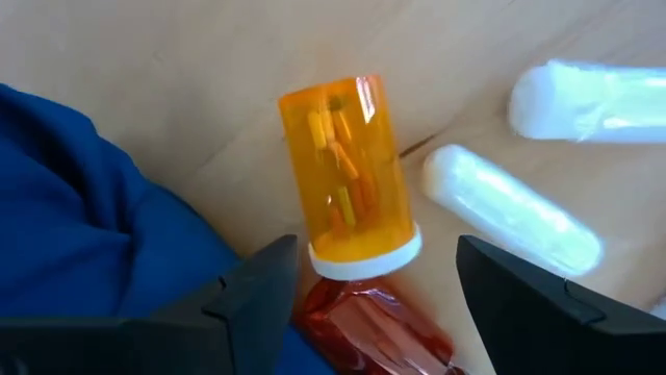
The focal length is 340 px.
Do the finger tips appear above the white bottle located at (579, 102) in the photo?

no

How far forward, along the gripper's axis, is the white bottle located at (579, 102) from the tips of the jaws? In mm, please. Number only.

30

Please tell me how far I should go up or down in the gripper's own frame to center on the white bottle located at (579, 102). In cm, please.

4 up

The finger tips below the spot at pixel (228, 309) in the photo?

no

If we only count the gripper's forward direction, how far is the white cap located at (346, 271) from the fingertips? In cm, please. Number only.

1

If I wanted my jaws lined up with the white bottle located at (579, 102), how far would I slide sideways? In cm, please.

8 right

